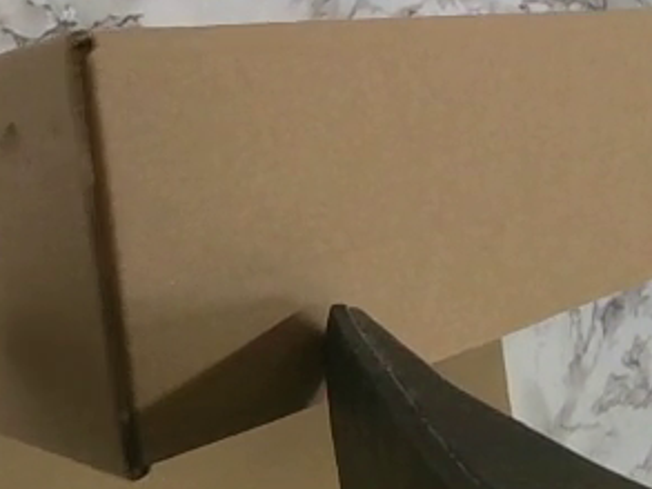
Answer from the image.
depth to the spot at pixel [559, 338] = 539 millimeters.
the spot at pixel [432, 210] → the spot at pixel [188, 192] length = 52 millimeters.
depth offset the spot at pixel [488, 112] relative to the spot at pixel [301, 263] = 32 millimeters.
the spot at pixel [432, 210] distance from lens = 170 millimeters.
the spot at pixel [99, 110] distance from lens = 124 millimeters.
straight-line distance the spot at pixel [301, 263] to the spot at pixel [646, 101] = 108 millimeters.
the spot at pixel [488, 112] distance from the spot at pixel [559, 338] = 377 millimeters.
the spot at pixel [646, 101] distance from viewpoint = 220 millimeters.
